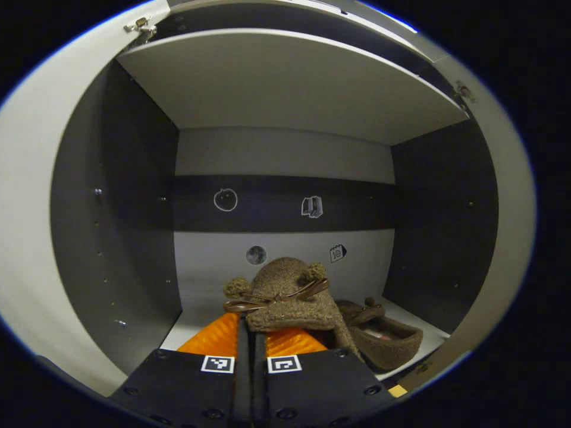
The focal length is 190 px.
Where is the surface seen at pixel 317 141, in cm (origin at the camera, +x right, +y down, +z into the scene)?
(7.2, -16.7, 36.2)

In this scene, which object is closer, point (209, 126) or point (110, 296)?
point (110, 296)

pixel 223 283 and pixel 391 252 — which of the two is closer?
pixel 223 283

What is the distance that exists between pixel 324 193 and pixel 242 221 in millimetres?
168

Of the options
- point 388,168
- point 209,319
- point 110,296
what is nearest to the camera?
point 110,296

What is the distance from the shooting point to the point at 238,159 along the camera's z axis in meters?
0.331

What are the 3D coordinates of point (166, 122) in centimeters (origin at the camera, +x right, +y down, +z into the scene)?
(-19.4, -18.2, 24.2)

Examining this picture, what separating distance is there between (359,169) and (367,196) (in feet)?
0.224

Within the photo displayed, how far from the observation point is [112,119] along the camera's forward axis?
10.7 centimetres

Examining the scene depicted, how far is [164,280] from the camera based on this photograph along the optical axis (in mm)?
257

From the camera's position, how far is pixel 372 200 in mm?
391

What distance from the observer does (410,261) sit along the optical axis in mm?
349

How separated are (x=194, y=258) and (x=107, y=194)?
0.232 m

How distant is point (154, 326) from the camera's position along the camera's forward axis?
0.629 feet

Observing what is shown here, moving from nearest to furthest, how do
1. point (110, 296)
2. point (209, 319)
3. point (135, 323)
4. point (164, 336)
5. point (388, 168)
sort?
point (110, 296) → point (135, 323) → point (164, 336) → point (209, 319) → point (388, 168)

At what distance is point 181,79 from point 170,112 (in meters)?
0.097

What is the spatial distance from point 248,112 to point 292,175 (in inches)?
6.08

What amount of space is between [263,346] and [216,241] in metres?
0.281

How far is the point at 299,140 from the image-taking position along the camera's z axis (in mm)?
354

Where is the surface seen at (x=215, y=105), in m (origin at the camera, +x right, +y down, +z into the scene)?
(-0.103, -0.202, 0.246)

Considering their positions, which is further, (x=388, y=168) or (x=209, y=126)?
(x=388, y=168)

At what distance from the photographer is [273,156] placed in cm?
34.4

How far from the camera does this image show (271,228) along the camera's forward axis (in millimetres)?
348
